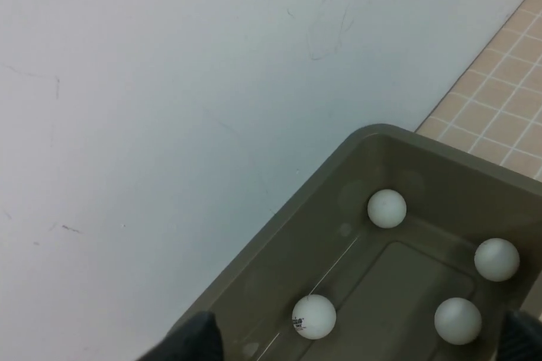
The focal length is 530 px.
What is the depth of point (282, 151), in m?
0.444
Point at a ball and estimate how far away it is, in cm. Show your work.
Pixel: (458, 314)
Endpoints: (434, 321), (481, 321)
Apparent span = 481 - 434 = 47 px
True span ≈ 3.9 cm
Distance = focal length · true span / apparent span = 530 · 3.9 / 47 = 44.0 cm
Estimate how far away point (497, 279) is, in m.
0.478
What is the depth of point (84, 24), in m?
0.260
